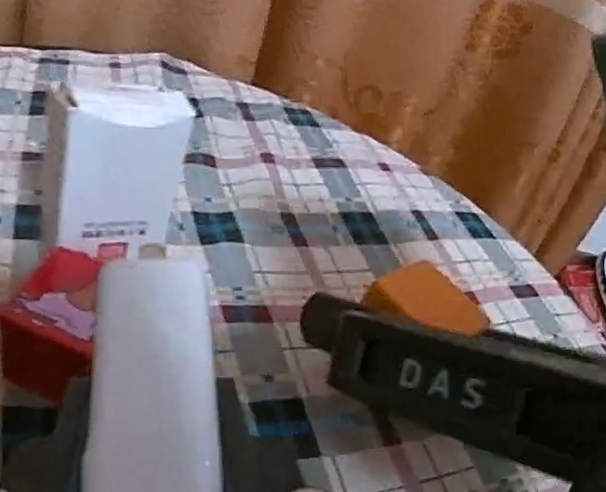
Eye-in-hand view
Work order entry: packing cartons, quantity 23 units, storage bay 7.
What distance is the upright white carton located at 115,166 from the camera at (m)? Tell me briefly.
Roughly 0.171 meters from the viewpoint.

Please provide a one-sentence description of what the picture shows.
The picture shows several objects, including boxes and part of a dark device, on a table covered with a checked cloth, in front of a curtain.

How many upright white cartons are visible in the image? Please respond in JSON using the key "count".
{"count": 1}

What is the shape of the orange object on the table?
Block-shaped, like a cube

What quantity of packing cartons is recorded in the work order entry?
The recorded quantity of packing cartons is 23 units.

